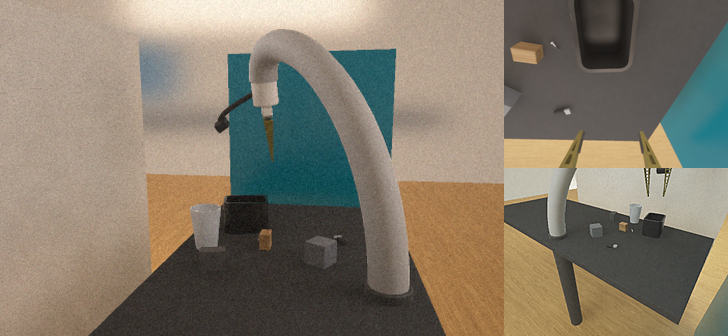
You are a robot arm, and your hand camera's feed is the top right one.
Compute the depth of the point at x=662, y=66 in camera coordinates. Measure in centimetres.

In camera coordinates, the point at x=662, y=66 has a depth of 34.7 cm.

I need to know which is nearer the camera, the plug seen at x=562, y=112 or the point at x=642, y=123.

Out of the plug seen at x=562, y=112 and the point at x=642, y=123, closest to the camera is the plug seen at x=562, y=112.

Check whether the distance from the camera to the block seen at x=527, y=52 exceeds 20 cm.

Yes

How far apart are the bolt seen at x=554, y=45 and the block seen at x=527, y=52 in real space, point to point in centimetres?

The direct distance between the bolt seen at x=554, y=45 and the block seen at x=527, y=52 works out to 5.5 cm.

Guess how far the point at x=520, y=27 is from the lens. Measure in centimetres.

The distance between the camera and the point at x=520, y=27 comes out to 25.1 cm.

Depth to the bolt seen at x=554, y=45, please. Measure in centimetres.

The estimated depth of the bolt seen at x=554, y=45 from the camera is 27.3 cm.

